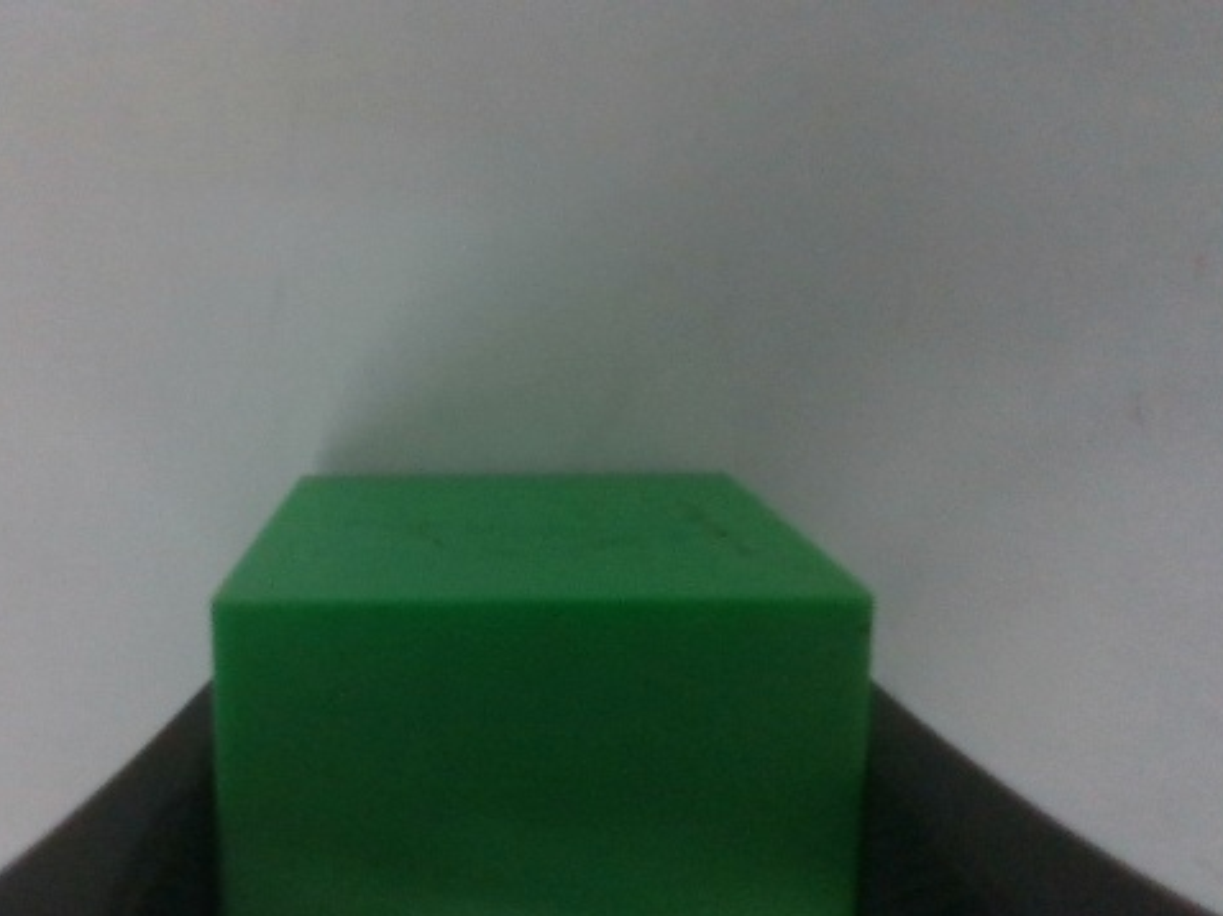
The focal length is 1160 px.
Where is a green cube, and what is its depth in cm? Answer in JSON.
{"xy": [543, 661], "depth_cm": 8.9}
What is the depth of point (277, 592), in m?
0.09
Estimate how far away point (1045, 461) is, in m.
0.15
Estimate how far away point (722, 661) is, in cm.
9.0
